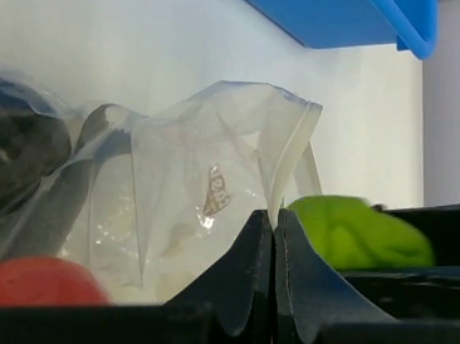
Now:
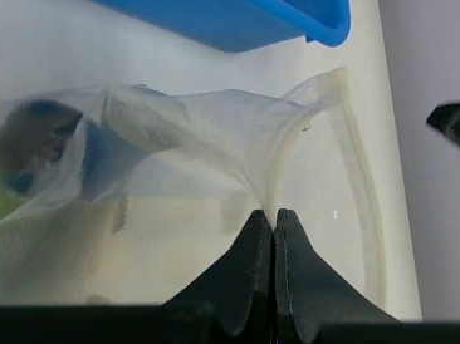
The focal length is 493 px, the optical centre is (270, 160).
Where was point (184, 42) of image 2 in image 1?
[269, 27]
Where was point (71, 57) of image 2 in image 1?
[174, 19]
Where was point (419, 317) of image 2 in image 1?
on the gripper
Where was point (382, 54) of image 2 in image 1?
[424, 77]
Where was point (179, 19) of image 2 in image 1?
[278, 2]
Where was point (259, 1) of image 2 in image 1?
[377, 0]
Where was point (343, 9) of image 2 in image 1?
[434, 24]
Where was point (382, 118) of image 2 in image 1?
[417, 140]
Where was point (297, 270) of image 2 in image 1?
on the gripper
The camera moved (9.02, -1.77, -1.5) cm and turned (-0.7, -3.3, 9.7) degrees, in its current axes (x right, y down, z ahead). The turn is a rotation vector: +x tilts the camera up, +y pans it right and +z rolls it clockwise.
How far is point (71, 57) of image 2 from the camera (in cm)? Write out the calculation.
In image 1: (174, 19)
Lens distortion: small
With the camera's turn undone = (174, 19) rotated by (0.7, 3.3, -9.7) degrees = (180, 30)
Parallax in x = 180 − 71 = 109 px
Pixels from centre = 180 − 270 = -90 px
Depth = (focal length × move right − pixels from centre × move ahead) / parallax = (493 × 9.02 − (-90) × (-1.5)) / 109 = (4446.86 − 135) / 109 = 4311.86 / 109 = 39.6 cm
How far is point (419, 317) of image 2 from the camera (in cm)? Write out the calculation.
In image 1: it moves with the camera, so can't triangulate
Estimated depth ≈ 3.4 cm
